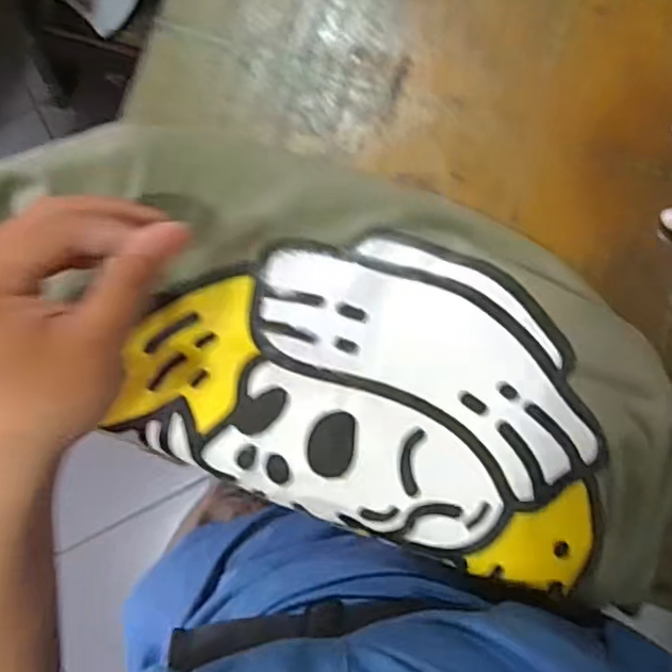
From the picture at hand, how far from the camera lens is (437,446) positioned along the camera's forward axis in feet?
1.02

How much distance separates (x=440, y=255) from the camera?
32.1 cm

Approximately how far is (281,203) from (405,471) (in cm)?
14.2

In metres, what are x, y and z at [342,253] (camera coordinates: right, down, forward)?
(0.003, -0.040, 0.324)

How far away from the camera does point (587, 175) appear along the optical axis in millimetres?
331

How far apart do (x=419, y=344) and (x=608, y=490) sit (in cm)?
10.8

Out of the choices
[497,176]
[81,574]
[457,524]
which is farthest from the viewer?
[81,574]

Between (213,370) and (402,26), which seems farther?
(402,26)

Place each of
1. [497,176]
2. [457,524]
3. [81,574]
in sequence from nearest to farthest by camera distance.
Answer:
[457,524] → [497,176] → [81,574]

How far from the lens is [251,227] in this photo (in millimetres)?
322

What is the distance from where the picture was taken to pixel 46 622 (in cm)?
27.7

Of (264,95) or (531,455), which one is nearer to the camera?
(531,455)

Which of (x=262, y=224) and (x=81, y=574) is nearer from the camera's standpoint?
(x=262, y=224)

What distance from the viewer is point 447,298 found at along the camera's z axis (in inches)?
12.65

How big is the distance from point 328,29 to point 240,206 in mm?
108

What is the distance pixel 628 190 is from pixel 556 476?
14.8cm

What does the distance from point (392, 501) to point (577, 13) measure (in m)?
0.27

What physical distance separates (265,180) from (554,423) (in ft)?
0.59

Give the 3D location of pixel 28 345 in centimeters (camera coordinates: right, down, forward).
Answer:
(-10.7, 0.4, 22.8)

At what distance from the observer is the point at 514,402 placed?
0.31 meters

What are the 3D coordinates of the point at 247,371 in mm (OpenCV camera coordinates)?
(-42, 17, 312)

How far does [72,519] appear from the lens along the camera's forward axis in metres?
1.14

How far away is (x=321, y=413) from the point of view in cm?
31.1
